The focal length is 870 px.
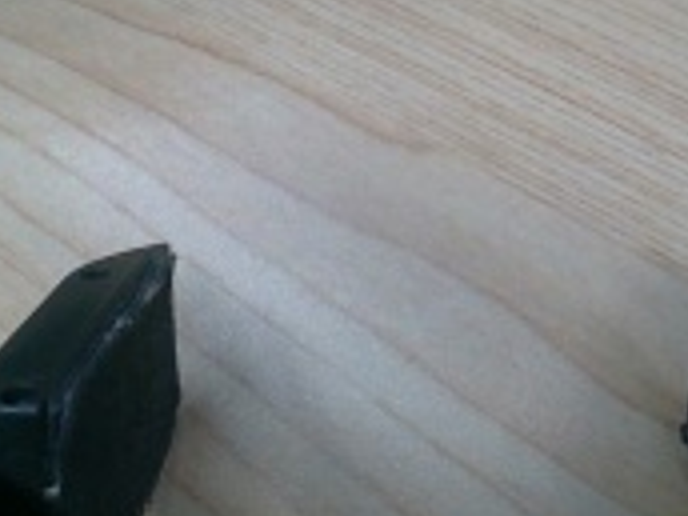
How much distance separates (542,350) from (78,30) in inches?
3.45

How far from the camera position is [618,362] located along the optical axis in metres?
0.108

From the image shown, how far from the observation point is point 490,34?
13.7cm

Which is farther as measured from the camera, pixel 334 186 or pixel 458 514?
pixel 334 186

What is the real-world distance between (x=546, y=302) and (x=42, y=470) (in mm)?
71

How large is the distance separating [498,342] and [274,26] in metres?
0.063

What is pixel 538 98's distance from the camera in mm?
130

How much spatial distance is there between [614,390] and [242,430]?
0.046 meters

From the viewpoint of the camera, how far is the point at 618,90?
13.1 centimetres

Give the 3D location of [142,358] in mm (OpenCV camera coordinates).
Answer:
(-18, 9, 79)

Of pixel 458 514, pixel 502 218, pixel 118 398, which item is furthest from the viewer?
pixel 502 218

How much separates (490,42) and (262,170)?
0.042 m

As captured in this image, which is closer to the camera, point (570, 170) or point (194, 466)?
point (194, 466)

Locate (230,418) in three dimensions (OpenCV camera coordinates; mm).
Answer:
(-14, 19, 105)

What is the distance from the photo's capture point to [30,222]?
12.0 centimetres

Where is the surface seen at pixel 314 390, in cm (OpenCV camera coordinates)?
(-0.4, 1.6, 10.7)

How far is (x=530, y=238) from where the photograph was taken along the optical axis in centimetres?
11.8

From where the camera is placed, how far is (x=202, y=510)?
3.92 inches

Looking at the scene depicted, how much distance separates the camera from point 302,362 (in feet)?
0.357

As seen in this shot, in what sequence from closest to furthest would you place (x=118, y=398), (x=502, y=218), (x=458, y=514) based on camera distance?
(x=118, y=398)
(x=458, y=514)
(x=502, y=218)

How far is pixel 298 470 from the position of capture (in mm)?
102

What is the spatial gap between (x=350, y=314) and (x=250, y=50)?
49 mm
